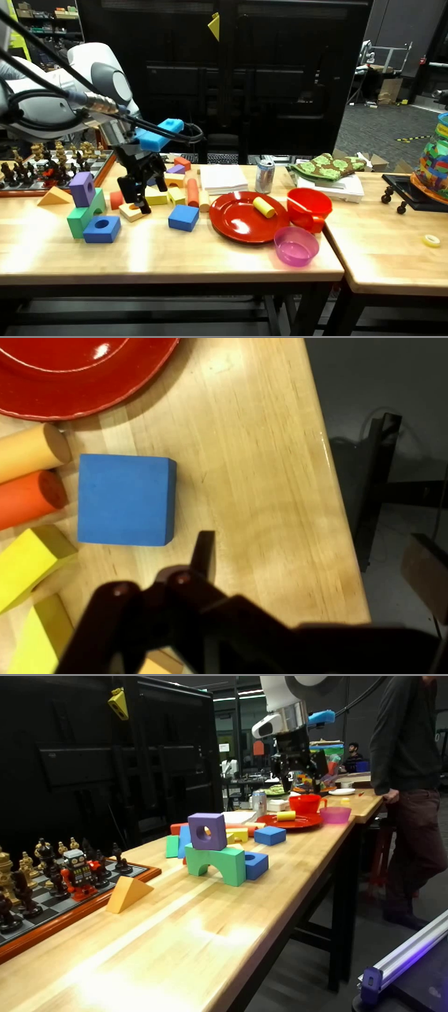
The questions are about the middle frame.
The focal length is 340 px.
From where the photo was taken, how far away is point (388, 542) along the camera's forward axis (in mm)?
1326

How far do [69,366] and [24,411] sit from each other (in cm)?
6.0

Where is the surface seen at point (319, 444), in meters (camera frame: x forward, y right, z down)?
(0.331, 0.094, -0.061)

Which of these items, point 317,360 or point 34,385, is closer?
point 34,385

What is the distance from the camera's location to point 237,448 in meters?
0.33

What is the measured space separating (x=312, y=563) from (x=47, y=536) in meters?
0.25

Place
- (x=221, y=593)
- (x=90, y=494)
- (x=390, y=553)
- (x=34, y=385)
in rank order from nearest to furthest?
(x=221, y=593)
(x=90, y=494)
(x=34, y=385)
(x=390, y=553)

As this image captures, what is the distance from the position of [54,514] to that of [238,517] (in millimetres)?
177

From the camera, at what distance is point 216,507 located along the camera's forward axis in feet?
1.09

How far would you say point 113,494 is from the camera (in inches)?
11.66

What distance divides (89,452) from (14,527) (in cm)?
10.3

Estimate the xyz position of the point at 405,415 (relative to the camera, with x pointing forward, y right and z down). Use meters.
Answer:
(1.389, 0.763, -0.381)

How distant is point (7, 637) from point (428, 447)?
1.55 m

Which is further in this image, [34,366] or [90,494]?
[34,366]

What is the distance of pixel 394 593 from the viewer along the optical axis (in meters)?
1.33

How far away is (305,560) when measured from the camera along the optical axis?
331mm

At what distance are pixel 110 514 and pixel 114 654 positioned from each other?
0.23m

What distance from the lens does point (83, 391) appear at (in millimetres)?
321

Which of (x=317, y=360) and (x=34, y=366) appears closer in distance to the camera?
(x=34, y=366)

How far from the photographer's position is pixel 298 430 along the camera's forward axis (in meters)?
0.33

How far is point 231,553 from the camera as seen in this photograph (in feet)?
1.09

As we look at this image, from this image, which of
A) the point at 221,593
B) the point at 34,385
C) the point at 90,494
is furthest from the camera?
the point at 34,385

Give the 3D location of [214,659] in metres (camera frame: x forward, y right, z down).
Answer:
(0.096, -0.003, 0.043)
